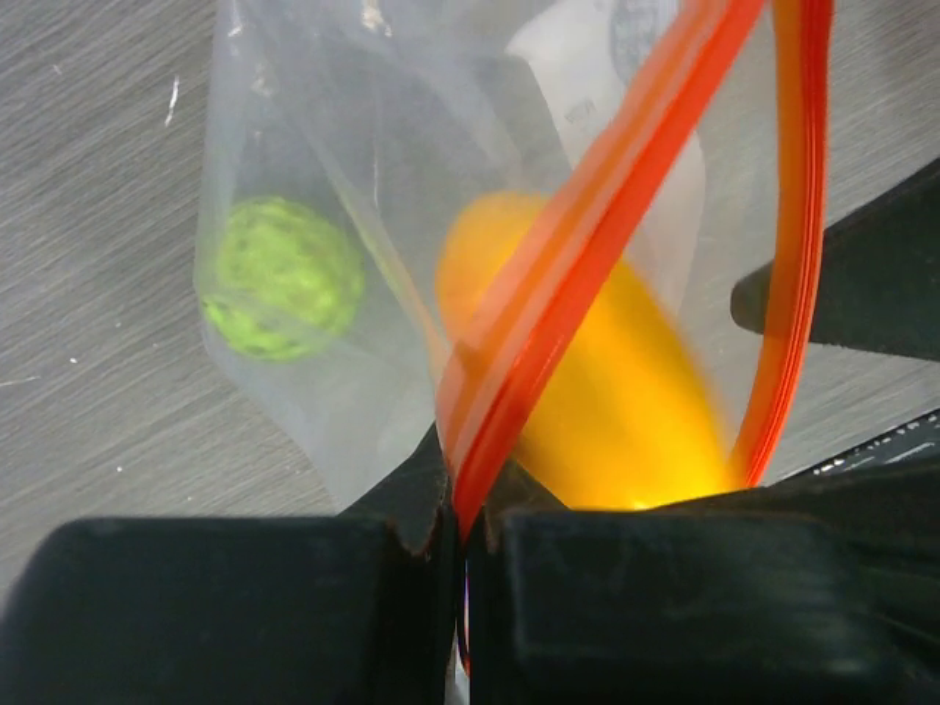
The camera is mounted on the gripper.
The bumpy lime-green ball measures 8 cm across.
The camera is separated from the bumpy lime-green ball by 31 cm.
